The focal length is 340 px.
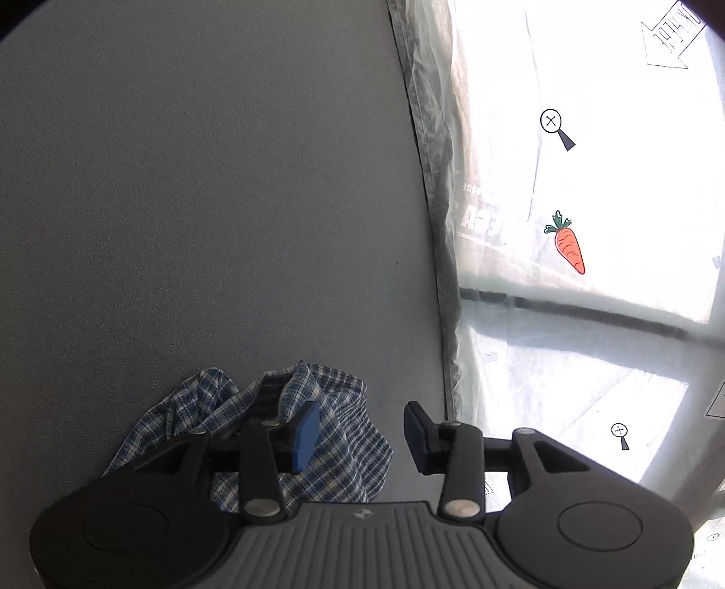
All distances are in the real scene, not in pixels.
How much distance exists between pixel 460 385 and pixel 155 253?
433 millimetres

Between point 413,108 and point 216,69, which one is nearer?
point 216,69

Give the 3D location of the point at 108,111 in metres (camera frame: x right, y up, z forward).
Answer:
(-0.127, 0.110, 0.107)

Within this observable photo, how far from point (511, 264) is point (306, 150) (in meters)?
0.250

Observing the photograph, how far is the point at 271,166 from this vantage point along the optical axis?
19.6cm

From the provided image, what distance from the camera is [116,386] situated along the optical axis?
0.143 meters

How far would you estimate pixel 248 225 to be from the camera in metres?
0.194

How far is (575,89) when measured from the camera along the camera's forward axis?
0.205 meters

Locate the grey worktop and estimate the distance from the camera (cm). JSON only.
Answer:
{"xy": [204, 204], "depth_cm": 16.7}

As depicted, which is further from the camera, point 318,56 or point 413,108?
point 413,108

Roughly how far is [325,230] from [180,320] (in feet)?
0.416

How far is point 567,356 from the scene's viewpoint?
0.347 metres

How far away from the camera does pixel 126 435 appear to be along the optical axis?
0.489 feet

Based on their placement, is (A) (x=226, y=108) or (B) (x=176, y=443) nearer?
(B) (x=176, y=443)

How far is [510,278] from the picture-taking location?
0.351m

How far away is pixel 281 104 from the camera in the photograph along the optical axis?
0.619 ft

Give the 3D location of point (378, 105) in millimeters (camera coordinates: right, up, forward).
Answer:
(17, 207, 264)

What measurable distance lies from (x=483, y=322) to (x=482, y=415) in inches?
6.86
